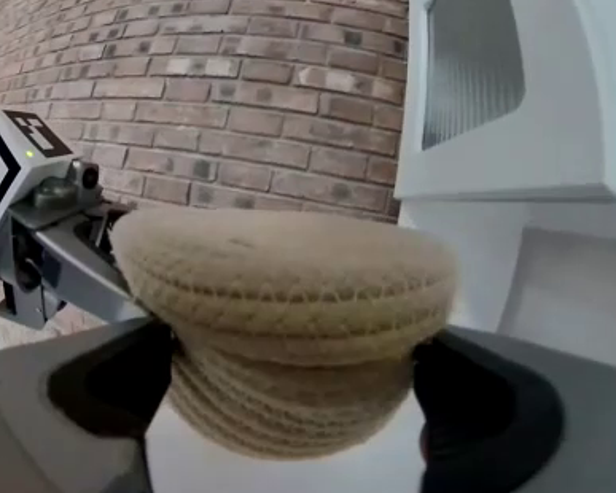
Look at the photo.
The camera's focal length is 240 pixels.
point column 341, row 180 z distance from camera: 471 mm
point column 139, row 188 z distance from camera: 470 mm
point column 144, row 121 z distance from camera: 439 mm
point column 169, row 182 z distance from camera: 468 mm
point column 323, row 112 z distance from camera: 441 mm
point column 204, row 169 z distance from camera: 463 mm
